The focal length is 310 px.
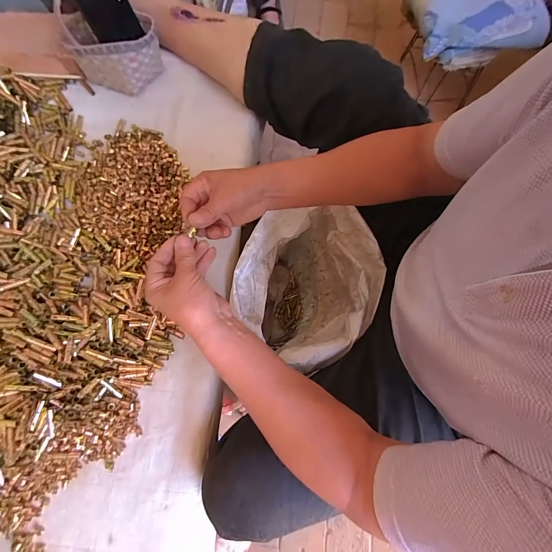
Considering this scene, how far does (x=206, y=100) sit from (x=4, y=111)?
0.36m

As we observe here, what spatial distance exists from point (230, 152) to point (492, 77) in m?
1.18

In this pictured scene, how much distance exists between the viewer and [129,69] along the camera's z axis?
0.52 metres

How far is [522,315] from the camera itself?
0.728 feet

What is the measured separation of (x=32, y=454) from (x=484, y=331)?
584 millimetres

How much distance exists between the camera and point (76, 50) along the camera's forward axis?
498 mm

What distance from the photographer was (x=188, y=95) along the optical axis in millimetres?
575

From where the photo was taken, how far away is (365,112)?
464mm

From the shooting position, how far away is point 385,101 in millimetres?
455

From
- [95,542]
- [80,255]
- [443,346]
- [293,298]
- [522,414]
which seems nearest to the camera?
[522,414]

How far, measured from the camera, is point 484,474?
216 mm

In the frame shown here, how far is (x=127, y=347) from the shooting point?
18.18 inches

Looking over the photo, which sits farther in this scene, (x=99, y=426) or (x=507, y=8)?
(x=507, y=8)

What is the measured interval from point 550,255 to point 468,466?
0.537ft

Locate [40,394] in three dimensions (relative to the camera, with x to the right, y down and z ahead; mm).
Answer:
(-336, 169, 435)

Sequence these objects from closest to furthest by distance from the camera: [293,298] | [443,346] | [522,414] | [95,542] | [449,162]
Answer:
[522,414], [443,346], [449,162], [95,542], [293,298]

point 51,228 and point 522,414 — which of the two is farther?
point 51,228

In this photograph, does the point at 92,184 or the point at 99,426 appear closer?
the point at 99,426

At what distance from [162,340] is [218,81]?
470 mm

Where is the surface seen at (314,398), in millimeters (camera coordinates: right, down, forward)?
(44, 138, 347)

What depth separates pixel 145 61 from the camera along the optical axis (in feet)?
1.74

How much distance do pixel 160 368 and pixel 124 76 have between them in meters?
0.50

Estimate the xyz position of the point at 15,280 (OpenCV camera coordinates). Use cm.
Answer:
(-41.7, 0.7, 49.0)
